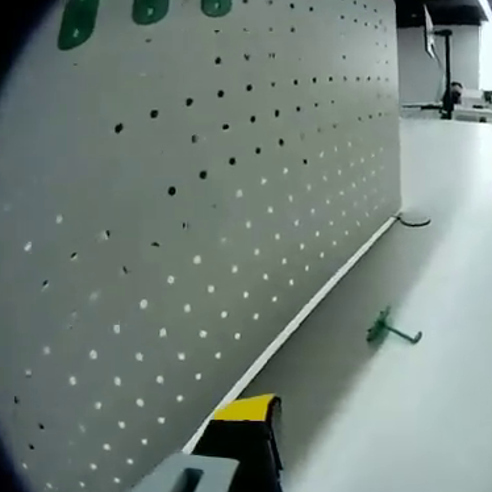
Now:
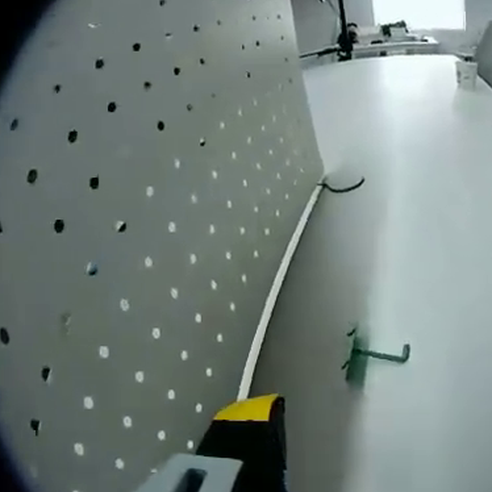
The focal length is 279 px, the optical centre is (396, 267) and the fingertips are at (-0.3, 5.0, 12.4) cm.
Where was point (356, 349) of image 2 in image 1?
[382, 323]
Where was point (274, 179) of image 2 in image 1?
[352, 205]
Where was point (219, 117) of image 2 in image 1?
[323, 141]
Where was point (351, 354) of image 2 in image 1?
[378, 324]
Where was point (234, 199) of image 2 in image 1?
[318, 209]
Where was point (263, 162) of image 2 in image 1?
[352, 185]
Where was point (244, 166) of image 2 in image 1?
[337, 183]
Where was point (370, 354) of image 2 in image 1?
[391, 330]
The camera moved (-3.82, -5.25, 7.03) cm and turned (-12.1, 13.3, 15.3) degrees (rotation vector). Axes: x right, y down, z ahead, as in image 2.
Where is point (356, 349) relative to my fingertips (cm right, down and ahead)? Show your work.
In image 1: (382, 323)
Lens distortion: small
With the camera's turn undone = (382, 323) rotated by (12.1, -13.3, -15.3) degrees = (325, 275)
Parallax in y = 275 - 349 = -74 px
Pixels from centre = 275 - 267 = 8 px
Depth = (focal length · move down - pixels from centre · move ahead) / parallax = (279 · (-5.25) - 8 · 7.03) / (-74) = (-1464.75 - 56.24) / (-74) = -1520.99 / (-74) = 20.6 cm
Right of the camera ≈ -3.1 cm
Down from the camera ≈ 6.2 cm
Offset = (right, down, depth) - fingertips = (-3.1, 6.2, 20.6) - (-0.3, 5.0, 12.4) = (-2.8, 1.2, 8.2) cm
Would closing now pinch that exact spot? no
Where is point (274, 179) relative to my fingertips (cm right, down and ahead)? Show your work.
In image 1: (352, 205)
Lens distortion: too large to triangulate
Depth ≈ 23.0 cm
Right of the camera ≈ -11.3 cm
Down from the camera ≈ -8.1 cm
Offset = (right, down, depth) - fingertips = (-11.3, -8.1, 23.0) - (-0.3, 5.0, 12.4) = (-11.0, -13.1, 10.6) cm
Would closing now pinch that exact spot? no
